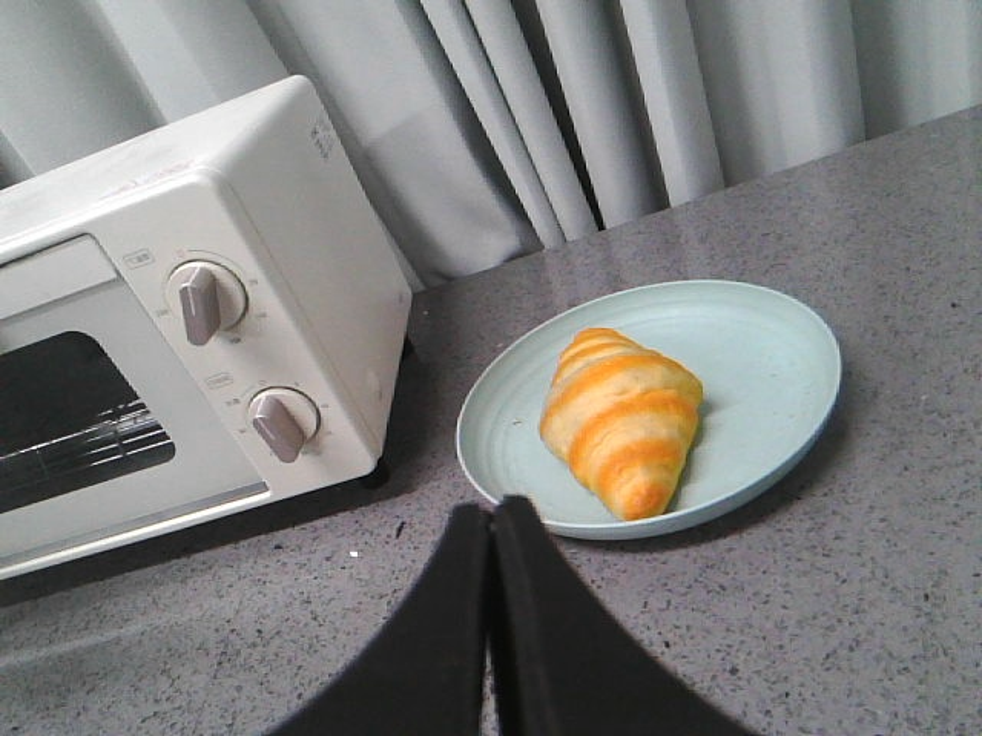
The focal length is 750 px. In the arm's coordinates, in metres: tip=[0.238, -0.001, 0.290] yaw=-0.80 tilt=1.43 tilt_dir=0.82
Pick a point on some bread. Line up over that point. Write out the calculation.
Bread: pixel (622, 419)
Where the gripper would land: below the picture
Error right in the picture ≈ 0.013 m
Error up in the picture ≈ 0.207 m
Picture right, in the arm's axes = (cos(yaw), sin(yaw)) = (cos(-0.80), sin(-0.80)) = (0.697, -0.717)
Picture up, in the arm's axes = (-sin(yaw), cos(yaw)) = (0.717, 0.697)
Move = error right * picture right + error up * picture up = 0.013 * (0.697, -0.717) + 0.207 * (0.717, 0.697) = (0.157, 0.135) m
Goal = tip + move = (0.238, -0.001) + (0.157, 0.135) = (0.395, 0.134) m
Distance to move = sqrt(0.157^2 + 0.135^2) = 0.207 m
Already lined up (within 0.02 m)? 0.207 >= 0.02, so no
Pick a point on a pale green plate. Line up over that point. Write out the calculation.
Pale green plate: pixel (767, 370)
Where the gripper would land: below the picture
Error right in the picture ≈ 0.090 m
Error up in the picture ≈ 0.257 m
Picture right, in the arm's axes = (cos(yaw), sin(yaw)) = (cos(-0.80), sin(-0.80)) = (0.697, -0.717)
Picture up, in the arm's axes = (-sin(yaw), cos(yaw)) = (0.717, 0.697)
Move = error right * picture right + error up * picture up = 0.090 * (0.697, -0.717) + 0.257 * (0.717, 0.697) = (0.247, 0.115) m
Goal = tip + move = (0.238, -0.001) + (0.247, 0.115) = (0.485, 0.114) m
Distance to move = sqrt(0.247^2 + 0.115^2) = 0.272 m
Already lined up (within 0.02 m)? 0.272 >= 0.02, so no
